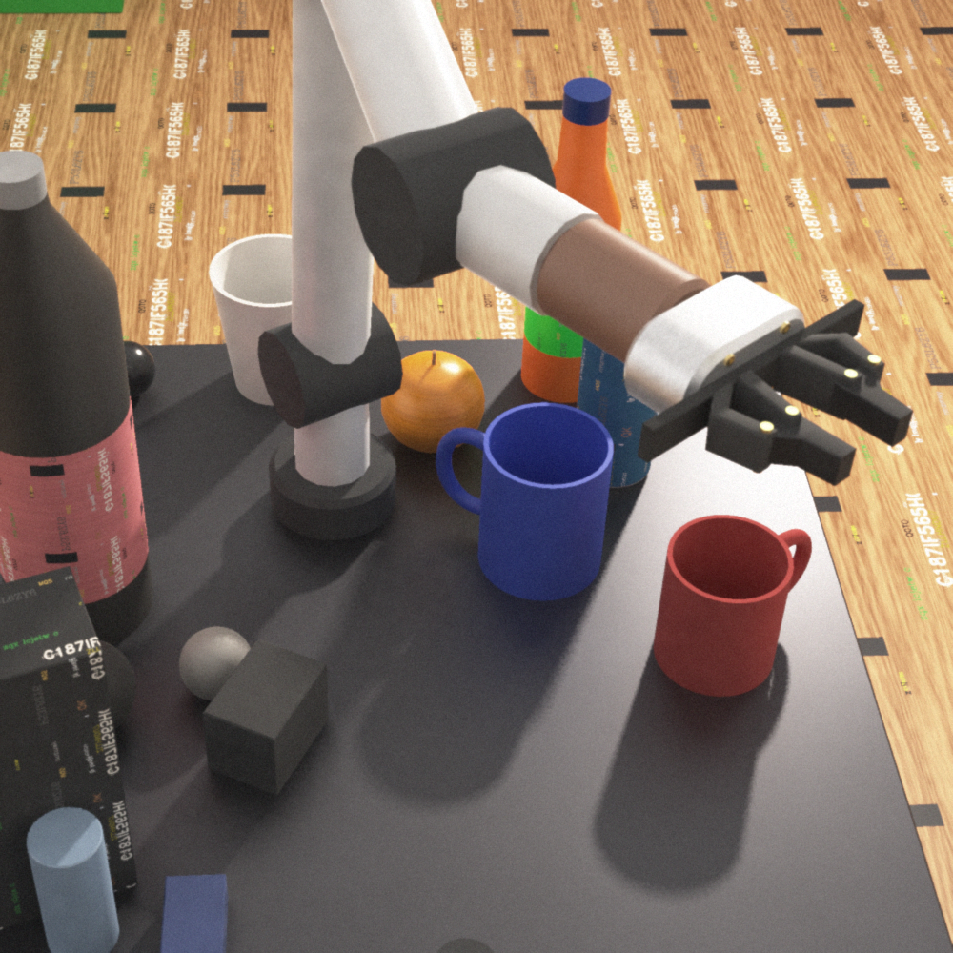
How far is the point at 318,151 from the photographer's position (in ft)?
3.190

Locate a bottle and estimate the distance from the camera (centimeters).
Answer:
(66, 412), 96.4 centimeters

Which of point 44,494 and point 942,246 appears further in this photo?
point 942,246

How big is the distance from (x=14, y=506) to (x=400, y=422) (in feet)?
0.928

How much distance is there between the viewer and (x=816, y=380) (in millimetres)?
697

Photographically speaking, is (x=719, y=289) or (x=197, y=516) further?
(x=197, y=516)

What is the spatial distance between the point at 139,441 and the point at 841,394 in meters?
0.649

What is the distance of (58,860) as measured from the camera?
87.3cm

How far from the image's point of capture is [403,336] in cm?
233.6

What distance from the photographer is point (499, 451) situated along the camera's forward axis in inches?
44.45

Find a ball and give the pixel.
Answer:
(211,659)

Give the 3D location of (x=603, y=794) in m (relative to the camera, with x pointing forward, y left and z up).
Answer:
(1.019, -0.071, -0.178)

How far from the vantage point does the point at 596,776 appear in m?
1.029

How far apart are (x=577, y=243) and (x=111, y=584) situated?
1.460 feet

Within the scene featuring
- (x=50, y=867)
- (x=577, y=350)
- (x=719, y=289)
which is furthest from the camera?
(x=577, y=350)

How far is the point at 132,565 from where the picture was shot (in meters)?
1.068

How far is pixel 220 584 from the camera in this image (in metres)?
1.130

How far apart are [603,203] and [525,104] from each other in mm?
1645

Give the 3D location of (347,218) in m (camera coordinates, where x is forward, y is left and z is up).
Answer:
(1.006, 0.072, 0.143)
